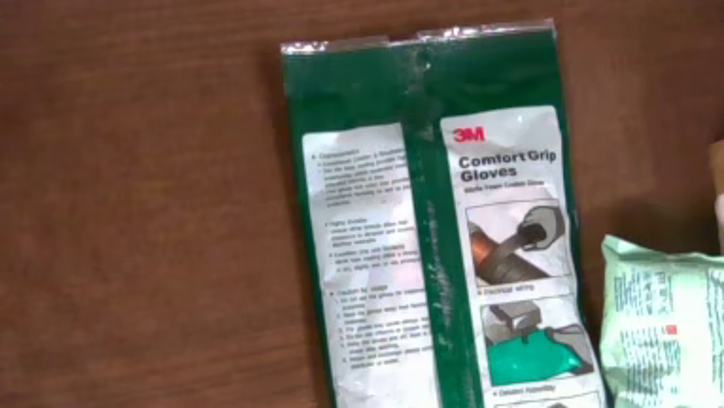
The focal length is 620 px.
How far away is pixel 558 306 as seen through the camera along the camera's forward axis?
289 mm

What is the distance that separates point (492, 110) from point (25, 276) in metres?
0.25

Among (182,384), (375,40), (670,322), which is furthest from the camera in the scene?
(375,40)

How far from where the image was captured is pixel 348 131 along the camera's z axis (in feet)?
1.01

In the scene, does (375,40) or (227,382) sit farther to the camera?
(375,40)

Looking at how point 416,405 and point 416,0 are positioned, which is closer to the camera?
point 416,405

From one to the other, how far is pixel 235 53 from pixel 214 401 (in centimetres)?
17.8

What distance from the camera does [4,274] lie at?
11.95 inches

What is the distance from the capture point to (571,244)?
0.989 ft

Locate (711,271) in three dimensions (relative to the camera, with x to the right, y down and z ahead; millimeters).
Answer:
(155, 30, 268)

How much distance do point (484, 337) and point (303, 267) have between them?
9.5 centimetres

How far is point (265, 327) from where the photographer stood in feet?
0.99

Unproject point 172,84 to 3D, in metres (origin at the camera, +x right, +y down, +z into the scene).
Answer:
(-0.098, -0.062, 0.323)

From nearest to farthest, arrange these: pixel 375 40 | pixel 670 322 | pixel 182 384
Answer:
pixel 670 322
pixel 182 384
pixel 375 40

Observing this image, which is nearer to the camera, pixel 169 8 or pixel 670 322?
pixel 670 322

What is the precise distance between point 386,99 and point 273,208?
0.08 meters

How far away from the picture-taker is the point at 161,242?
12.15 inches

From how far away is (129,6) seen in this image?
0.33m

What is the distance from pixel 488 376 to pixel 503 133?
0.391 feet

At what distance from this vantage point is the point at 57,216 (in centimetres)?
30.9

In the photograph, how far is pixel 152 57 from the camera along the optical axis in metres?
0.33

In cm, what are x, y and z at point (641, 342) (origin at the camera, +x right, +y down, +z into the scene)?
(12.9, 6.4, 27.8)

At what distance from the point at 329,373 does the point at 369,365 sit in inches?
0.76
